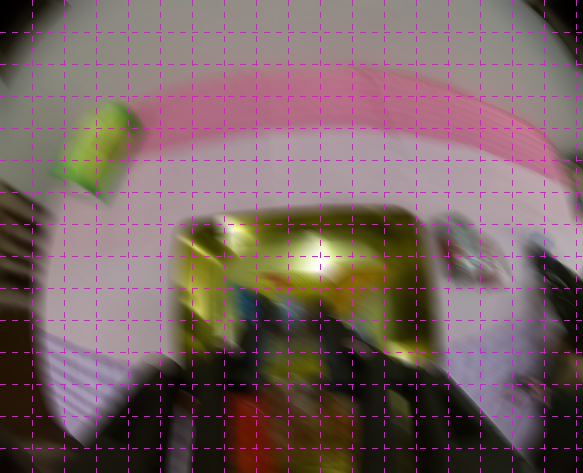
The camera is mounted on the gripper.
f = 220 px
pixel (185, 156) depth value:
9.0 inches.
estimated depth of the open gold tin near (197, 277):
6.5 inches.
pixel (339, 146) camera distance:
8.8 inches.
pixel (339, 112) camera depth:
9.3 inches.
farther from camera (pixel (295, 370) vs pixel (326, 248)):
Pixel (326, 248).
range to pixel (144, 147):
9.4 inches.
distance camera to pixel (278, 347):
4.7 inches.
